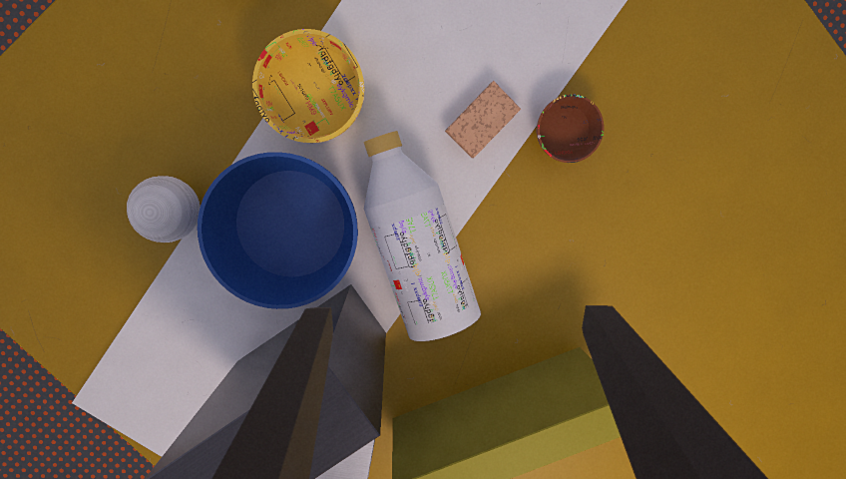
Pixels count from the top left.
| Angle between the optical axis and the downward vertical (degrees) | 9 |
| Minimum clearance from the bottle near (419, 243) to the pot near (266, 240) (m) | 0.007 |
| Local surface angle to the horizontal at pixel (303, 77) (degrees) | 0 |
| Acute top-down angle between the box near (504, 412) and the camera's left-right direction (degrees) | 21 |
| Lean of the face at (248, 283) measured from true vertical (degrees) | 11 |
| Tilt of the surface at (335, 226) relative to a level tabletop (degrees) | 0 |
